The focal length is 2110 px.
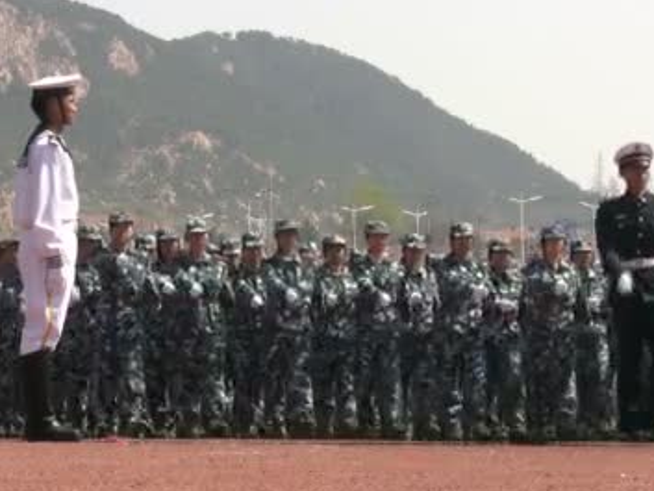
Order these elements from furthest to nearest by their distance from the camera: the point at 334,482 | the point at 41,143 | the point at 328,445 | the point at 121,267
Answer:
the point at 121,267, the point at 328,445, the point at 41,143, the point at 334,482

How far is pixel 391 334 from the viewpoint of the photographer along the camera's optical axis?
17.5 m

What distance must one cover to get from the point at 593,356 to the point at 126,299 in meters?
4.02

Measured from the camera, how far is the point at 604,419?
17819mm

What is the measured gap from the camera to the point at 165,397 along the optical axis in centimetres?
1724

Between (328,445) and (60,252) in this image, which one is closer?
(60,252)

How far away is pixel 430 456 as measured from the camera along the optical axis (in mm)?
11630

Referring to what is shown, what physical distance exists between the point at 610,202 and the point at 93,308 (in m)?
5.44

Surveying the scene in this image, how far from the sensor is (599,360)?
17.7 metres

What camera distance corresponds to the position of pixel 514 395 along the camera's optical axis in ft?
55.8

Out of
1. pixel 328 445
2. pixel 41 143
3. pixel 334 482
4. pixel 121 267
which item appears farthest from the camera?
pixel 121 267

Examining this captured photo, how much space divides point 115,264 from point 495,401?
10.8ft

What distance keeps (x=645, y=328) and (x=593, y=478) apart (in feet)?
10.1

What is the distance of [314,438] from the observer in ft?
58.1

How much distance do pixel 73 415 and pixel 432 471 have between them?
7208 millimetres

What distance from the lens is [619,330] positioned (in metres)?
12.7

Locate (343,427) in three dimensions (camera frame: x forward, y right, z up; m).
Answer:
(17.89, 0.14, -1.54)

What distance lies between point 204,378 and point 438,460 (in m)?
6.32

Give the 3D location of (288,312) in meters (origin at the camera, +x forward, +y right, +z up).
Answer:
(17.62, -0.32, -0.56)

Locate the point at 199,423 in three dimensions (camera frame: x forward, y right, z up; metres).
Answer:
(17.14, -1.04, -1.44)

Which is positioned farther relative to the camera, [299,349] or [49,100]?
[299,349]

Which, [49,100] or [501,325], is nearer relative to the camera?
[49,100]

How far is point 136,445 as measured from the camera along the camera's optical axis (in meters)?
12.6
